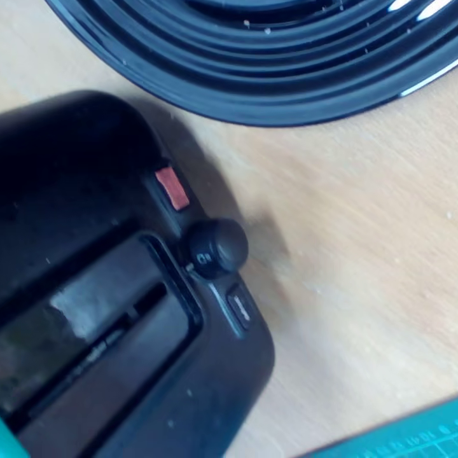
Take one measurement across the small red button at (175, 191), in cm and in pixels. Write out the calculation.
Actual size: about 2.7 cm
Edge pixels: (161, 168), (184, 207)
Size in the image = sqrt((184 - 161)^2 + (207 - 168)^2) = 45 px
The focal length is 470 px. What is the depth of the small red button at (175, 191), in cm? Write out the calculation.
Distance from the camera = focal length * actual size / size in the image = 470 * 2.7 / 45 = 28.2 cm
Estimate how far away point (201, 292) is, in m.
0.29
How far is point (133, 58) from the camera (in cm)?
29.7
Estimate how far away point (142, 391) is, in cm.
23.7
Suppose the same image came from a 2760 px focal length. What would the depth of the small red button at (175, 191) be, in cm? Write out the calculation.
Distance from the camera = focal length * actual size / size in the image = 2760 * 2.7 / 45 = 165.6 cm
